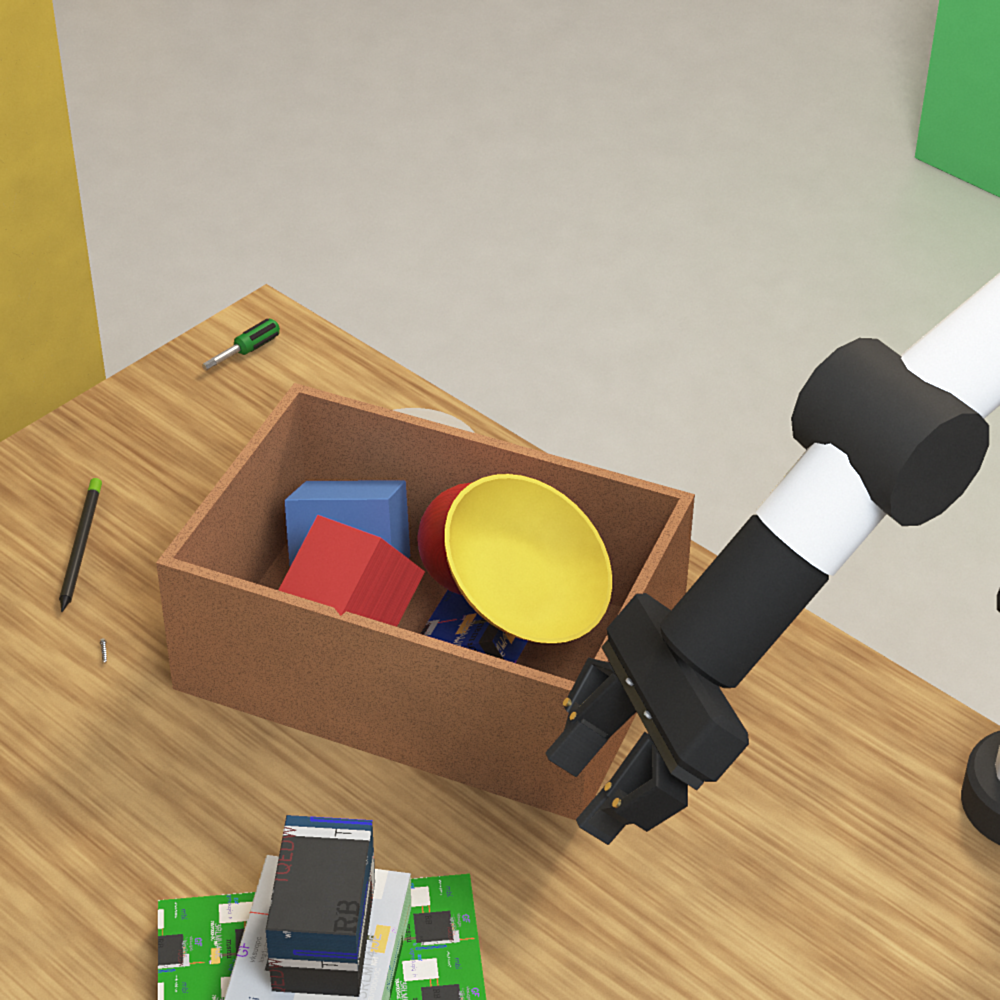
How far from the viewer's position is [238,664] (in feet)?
4.864

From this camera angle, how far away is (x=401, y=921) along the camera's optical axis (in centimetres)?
132.7

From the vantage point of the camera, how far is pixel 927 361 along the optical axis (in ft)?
3.460

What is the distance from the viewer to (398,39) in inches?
134.40

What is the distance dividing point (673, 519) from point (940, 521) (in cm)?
120.6

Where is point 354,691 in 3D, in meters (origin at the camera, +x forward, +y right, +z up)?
(1.452, -0.095, -0.124)

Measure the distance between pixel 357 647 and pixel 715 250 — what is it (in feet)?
5.557

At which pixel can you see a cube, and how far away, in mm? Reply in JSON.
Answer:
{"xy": [352, 572], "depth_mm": 1424}

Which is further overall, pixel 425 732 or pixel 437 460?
pixel 437 460

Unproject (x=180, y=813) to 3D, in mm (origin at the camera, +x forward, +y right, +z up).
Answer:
(1448, -207, -203)

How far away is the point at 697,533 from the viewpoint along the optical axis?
2601 millimetres

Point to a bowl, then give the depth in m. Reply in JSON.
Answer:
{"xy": [527, 559], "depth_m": 1.481}

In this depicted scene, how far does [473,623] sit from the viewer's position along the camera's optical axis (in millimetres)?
1509

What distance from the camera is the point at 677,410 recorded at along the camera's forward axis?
9.075 ft

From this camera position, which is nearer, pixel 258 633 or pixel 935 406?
pixel 935 406

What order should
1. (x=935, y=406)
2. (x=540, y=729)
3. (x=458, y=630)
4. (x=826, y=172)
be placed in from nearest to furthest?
(x=935, y=406), (x=540, y=729), (x=458, y=630), (x=826, y=172)

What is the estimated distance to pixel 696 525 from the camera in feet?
8.568

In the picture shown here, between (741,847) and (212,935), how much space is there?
1.117 feet

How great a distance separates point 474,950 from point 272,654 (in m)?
0.246
